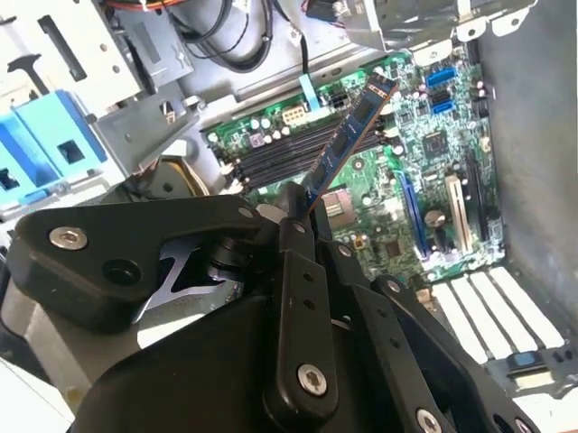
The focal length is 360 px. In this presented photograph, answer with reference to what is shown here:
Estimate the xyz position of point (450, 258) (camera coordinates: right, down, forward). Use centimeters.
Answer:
(17.6, 4.6, 38.6)

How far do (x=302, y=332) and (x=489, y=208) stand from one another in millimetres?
348

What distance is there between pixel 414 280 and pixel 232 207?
0.332 metres

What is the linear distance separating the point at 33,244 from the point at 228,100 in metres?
0.280

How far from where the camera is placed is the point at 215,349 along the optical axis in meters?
0.068

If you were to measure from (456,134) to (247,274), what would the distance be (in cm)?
28.6

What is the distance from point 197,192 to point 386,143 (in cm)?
19.0

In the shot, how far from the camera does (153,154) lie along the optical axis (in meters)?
0.224

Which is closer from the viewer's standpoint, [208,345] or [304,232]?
[208,345]

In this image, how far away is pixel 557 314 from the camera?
315 mm

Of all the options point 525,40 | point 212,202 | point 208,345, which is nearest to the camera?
point 208,345

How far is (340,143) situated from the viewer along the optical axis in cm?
13.9

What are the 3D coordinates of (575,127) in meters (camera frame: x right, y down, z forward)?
(0.175, -0.054, 0.215)

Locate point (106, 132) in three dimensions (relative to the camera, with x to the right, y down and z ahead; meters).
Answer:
(-0.100, -0.046, 0.195)

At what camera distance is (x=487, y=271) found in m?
0.391

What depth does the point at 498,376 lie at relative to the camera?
0.289 metres

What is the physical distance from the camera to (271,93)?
32.4 cm

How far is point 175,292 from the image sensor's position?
9.7cm

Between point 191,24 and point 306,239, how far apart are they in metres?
0.263

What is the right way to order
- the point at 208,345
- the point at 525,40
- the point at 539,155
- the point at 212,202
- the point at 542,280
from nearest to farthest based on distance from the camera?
the point at 208,345, the point at 212,202, the point at 525,40, the point at 539,155, the point at 542,280

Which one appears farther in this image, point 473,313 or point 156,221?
point 473,313

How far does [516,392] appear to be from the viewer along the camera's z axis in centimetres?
27.6

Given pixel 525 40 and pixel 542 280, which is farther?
pixel 542 280
